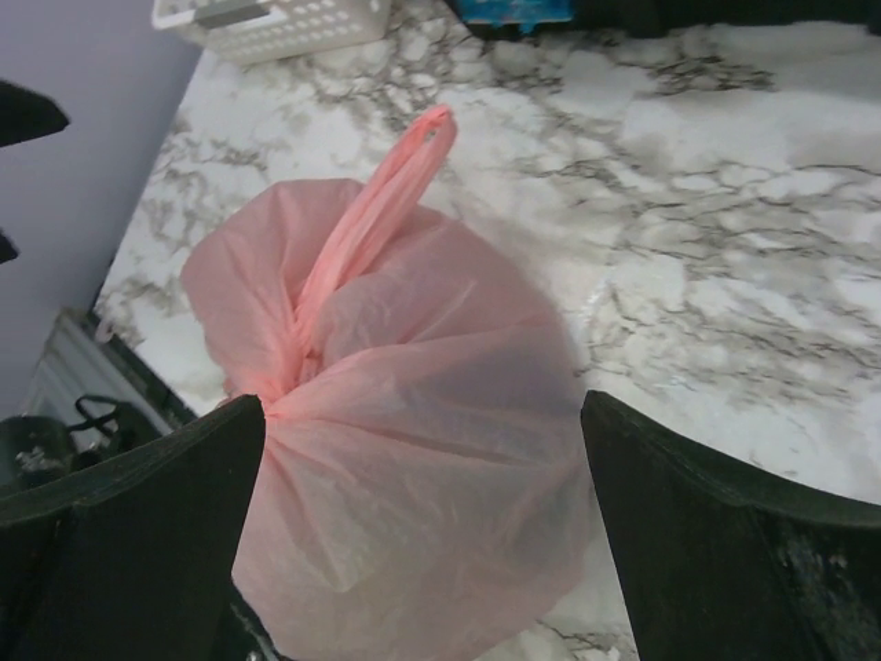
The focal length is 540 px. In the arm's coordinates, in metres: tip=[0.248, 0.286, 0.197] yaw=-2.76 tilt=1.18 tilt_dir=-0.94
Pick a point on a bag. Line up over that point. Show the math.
Bag: pixel (413, 455)
Where the gripper would land: (601, 434)
Error right in the image: about -0.051 m
Error up in the image: about -0.012 m
Image right, in the arm's axes = (cos(yaw), sin(yaw)) = (cos(-2.76), sin(-2.76)) = (-0.928, -0.372)
Image up, in the arm's axes = (-sin(yaw), cos(yaw)) = (0.372, -0.928)
Move = error right * image right + error up * image up = -0.051 * (-0.928, -0.372) + (-0.012) * (0.372, -0.928) = (0.043, 0.030) m
New position = tip + move = (0.248, 0.286) + (0.043, 0.030) = (0.291, 0.316) m
Distance to move = sqrt(0.043^2 + 0.030^2) = 0.052 m
Lined up to begin with (within 0.02 m)? 0.052 >= 0.02, so no
